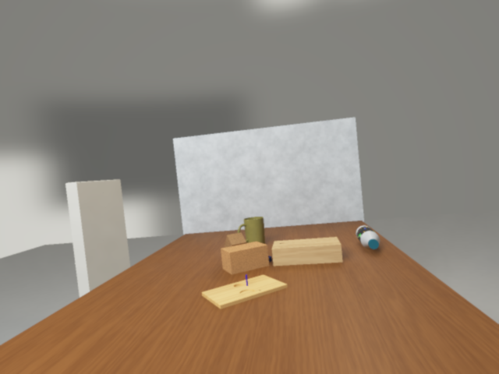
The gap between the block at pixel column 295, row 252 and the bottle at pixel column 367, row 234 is 8 cm.
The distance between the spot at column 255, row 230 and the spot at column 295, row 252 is 31 cm.
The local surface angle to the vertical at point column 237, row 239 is 51°.
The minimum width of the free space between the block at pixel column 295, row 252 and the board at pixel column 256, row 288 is 11 cm.
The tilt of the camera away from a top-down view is 88°.
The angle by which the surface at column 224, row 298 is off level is 0°.
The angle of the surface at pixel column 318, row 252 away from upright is 0°.
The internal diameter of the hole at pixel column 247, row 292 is 4 cm.
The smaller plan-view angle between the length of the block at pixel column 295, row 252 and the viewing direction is 81°.
